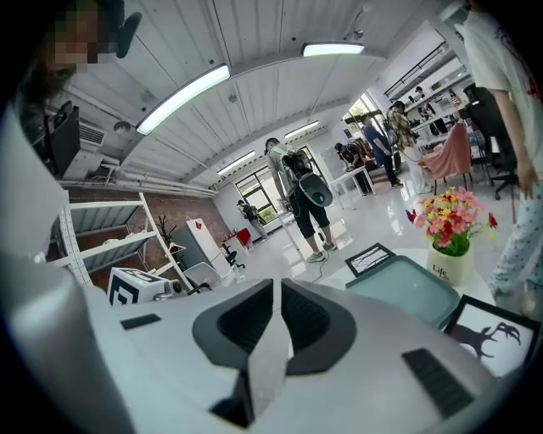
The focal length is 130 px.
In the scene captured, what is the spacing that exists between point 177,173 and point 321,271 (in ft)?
11.944

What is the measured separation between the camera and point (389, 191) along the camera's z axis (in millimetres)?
2270

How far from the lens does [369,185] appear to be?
9.272ft

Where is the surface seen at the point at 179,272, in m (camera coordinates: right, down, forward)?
(-1.138, 0.685, 1.234)

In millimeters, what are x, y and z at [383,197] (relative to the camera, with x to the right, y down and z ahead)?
(2317, -382, 2239)

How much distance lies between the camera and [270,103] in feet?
7.076

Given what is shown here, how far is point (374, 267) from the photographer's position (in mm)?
326

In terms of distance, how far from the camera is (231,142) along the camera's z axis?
2845 millimetres

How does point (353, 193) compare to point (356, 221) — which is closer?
point (356, 221)

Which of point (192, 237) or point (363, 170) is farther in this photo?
point (363, 170)

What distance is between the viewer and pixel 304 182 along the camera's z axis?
1.418m

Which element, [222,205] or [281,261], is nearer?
[281,261]

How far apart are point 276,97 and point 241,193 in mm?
2848

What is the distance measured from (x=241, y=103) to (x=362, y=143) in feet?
15.915

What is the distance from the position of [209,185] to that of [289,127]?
3134mm

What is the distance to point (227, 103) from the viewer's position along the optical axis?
167.0 centimetres

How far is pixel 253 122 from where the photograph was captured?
8.290ft
